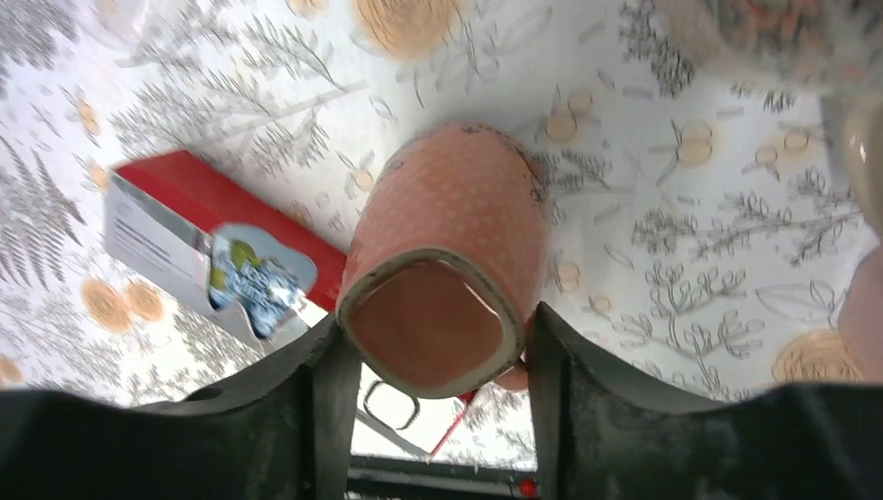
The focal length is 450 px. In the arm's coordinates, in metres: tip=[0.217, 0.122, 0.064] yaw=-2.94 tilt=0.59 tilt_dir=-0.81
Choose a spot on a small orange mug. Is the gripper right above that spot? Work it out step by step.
Small orange mug: pixel (449, 250)
Spot straight below the gripper: (443, 310)
Gap right in the image: about 0.011 m
Gap up in the image: about 0.033 m
Image right, in the arm's axes = (cos(yaw), sin(yaw)) = (cos(-2.94), sin(-2.94)) = (-0.980, -0.200)
Image up, in the arm's axes = (-sin(yaw), cos(yaw)) = (0.200, -0.980)
Move = gap right * image right + gap up * image up = 0.011 * (-0.980, -0.200) + 0.033 * (0.200, -0.980) = (-0.004, -0.035) m
Target = tip + move = (0.217, 0.122) + (-0.004, -0.035) = (0.213, 0.087) m
Length of the move = sqrt((-0.004)^2 + (-0.035)^2) = 0.035 m
Lined up (within 0.02 m)? 0.035 >= 0.02, so no
